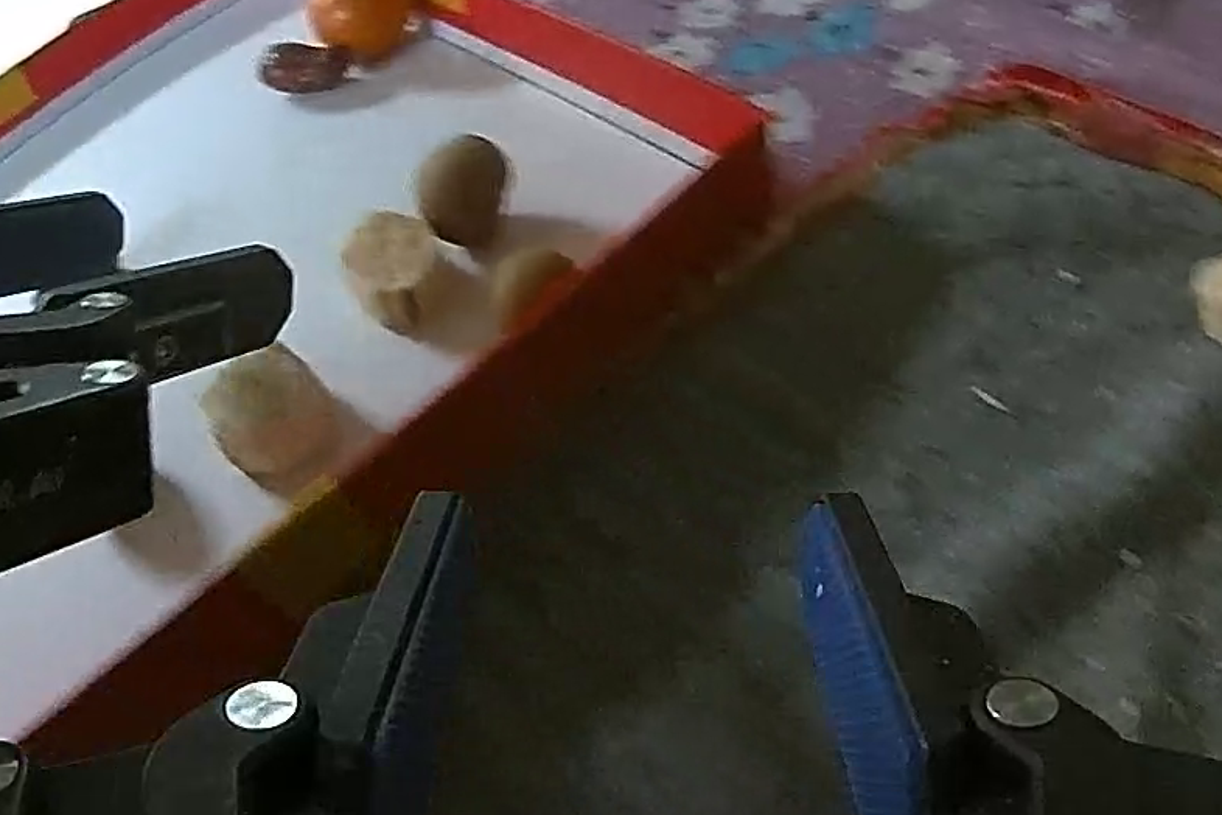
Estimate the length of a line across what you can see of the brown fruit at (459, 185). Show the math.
Real size ≈ 2.6 cm
Opposite edges: (447, 241), (471, 135)
Size in pixels = √((471 − 447)² + (241 − 135)²) = 109 px
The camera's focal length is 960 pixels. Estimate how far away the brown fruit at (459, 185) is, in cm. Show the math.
Depth = focal length × real size / size in pixels = 960 × 2.6 / 109 = 22.9 cm
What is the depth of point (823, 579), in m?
0.104
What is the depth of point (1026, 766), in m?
0.065
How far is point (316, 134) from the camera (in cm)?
28.1
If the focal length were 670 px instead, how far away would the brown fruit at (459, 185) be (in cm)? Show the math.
Depth = focal length × real size / size in pixels = 670 × 2.6 / 109 = 16.0 cm
